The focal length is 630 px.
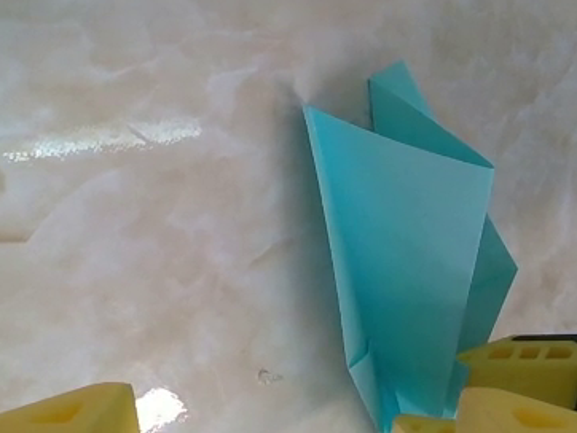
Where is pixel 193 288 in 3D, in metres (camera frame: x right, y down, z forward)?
(-0.031, 0.024, 0.210)

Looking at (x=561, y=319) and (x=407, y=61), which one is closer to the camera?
(x=407, y=61)

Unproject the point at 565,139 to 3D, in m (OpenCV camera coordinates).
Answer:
(0.166, -0.047, 0.373)

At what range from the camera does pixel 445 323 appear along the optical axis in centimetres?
23.9

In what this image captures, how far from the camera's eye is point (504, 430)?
76 mm

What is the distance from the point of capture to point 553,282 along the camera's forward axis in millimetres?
380

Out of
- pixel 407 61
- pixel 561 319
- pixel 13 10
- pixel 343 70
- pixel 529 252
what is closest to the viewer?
pixel 13 10

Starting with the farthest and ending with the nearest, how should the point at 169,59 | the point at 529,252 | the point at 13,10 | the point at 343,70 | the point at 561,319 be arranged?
the point at 561,319 > the point at 529,252 > the point at 343,70 > the point at 169,59 > the point at 13,10

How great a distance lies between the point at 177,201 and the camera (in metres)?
0.20

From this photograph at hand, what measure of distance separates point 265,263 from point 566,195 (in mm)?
237

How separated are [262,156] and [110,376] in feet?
0.29

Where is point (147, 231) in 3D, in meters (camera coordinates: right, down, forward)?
(-0.044, 0.005, 0.196)

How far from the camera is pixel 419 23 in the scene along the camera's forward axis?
0.894 feet

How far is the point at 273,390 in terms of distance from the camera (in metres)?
0.24

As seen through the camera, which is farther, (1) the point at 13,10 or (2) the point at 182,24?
(2) the point at 182,24

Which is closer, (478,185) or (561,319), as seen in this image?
(478,185)

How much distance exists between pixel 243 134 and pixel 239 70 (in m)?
0.02

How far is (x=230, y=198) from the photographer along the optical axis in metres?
0.21

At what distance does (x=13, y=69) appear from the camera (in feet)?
0.54

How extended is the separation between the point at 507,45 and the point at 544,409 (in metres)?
0.28

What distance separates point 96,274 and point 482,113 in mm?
210

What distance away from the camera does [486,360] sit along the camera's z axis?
24.3 cm

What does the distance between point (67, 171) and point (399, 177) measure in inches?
4.36
